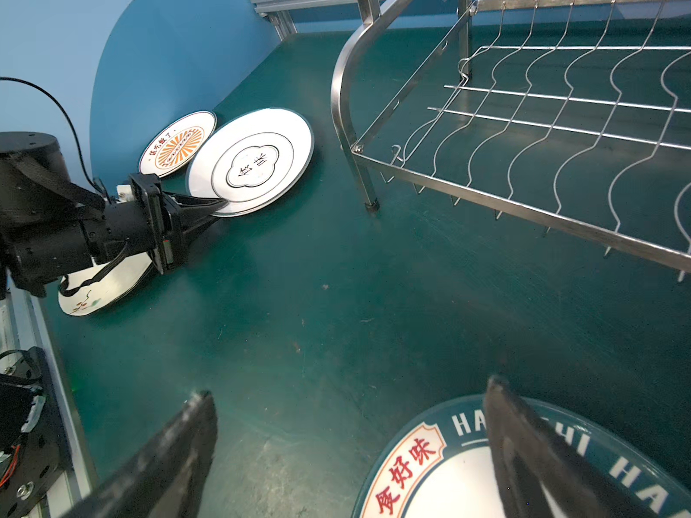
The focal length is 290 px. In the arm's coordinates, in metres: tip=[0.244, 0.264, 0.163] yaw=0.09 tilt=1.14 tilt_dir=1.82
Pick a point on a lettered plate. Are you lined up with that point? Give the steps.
Lettered plate: pixel (433, 494)
Going straight down, the gripper lands at: (406, 446)
Gap right in the image ≈ 0.013 m
Gap up in the image ≈ -0.023 m
Image right, in the arm's axes = (cos(yaw), sin(yaw)) = (cos(0.09), sin(0.09)) = (0.996, 0.090)
Image up, in the arm's axes = (-sin(yaw), cos(yaw)) = (-0.090, 0.996)
Move = gap right * image right + gap up * image up = 0.013 * (0.996, 0.090) + (-0.023) * (-0.090, 0.996) = (0.015, -0.022) m
Goal = tip + move = (0.244, 0.264) + (0.015, -0.022) = (0.259, 0.242) m
Distance to move = sqrt(0.015^2 + (-0.022)^2) = 0.027 m
Lined up (within 0.02 m)? 0.027 >= 0.02, so no
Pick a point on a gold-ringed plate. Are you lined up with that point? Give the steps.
Gold-ringed plate: pixel (250, 164)
Going straight down, the gripper lands at: (406, 446)
Gap right in the image ≈ -0.200 m
Gap up in the image ≈ 0.350 m
Image right, in the arm's axes = (cos(yaw), sin(yaw)) = (cos(0.09), sin(0.09)) = (0.996, 0.090)
Image up, in the arm's axes = (-sin(yaw), cos(yaw)) = (-0.090, 0.996)
Move = gap right * image right + gap up * image up = -0.200 * (0.996, 0.090) + 0.350 * (-0.090, 0.996) = (-0.231, 0.331) m
Goal = tip + move = (0.244, 0.264) + (-0.231, 0.331) = (0.013, 0.595) m
Distance to move = sqrt((-0.231)^2 + 0.331^2) = 0.404 m
Lined up (within 0.02 m)? 0.404 >= 0.02, so no
